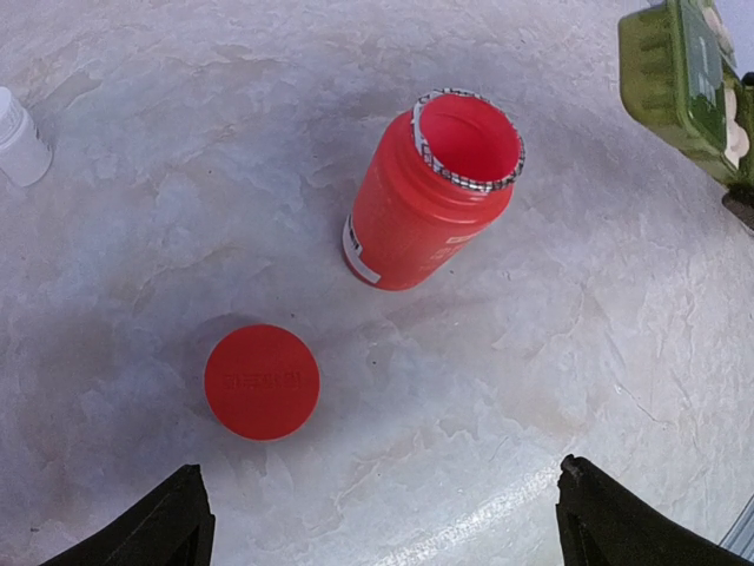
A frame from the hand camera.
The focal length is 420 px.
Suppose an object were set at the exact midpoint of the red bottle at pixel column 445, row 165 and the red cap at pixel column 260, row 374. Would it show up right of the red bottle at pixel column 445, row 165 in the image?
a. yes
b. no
b. no
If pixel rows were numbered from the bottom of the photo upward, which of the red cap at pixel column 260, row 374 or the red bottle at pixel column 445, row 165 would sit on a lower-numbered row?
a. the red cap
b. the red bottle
a. the red cap
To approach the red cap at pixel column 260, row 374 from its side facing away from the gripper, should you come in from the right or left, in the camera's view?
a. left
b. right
a. left
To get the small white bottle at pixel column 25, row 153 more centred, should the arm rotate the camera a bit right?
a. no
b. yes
a. no
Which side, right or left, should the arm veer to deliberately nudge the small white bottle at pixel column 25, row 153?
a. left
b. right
a. left
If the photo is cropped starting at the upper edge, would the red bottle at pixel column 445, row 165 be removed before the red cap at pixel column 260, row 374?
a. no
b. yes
b. yes
